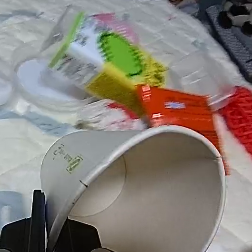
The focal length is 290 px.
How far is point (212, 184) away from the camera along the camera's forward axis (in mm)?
116

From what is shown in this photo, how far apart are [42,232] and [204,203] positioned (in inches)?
2.71

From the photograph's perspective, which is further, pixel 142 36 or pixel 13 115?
pixel 142 36

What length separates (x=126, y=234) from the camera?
0.454 ft

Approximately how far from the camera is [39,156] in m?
0.224

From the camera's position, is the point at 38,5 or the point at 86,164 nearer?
the point at 86,164

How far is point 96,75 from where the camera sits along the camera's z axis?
24.6 centimetres

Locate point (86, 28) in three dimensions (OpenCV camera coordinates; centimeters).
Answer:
(-3.1, -8.3, 24.0)

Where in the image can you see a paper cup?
(140, 197)

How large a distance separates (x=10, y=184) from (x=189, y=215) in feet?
0.438

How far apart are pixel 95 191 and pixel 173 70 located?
0.927 feet

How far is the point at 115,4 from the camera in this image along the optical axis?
1.716 feet

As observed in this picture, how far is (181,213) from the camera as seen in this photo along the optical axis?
125 mm

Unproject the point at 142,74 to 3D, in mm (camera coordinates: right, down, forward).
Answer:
(16, -45, 260)

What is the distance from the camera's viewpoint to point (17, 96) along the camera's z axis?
259mm

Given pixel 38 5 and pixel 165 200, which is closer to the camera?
pixel 165 200

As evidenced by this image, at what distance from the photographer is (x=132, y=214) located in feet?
0.463

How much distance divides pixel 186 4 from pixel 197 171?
1283 millimetres
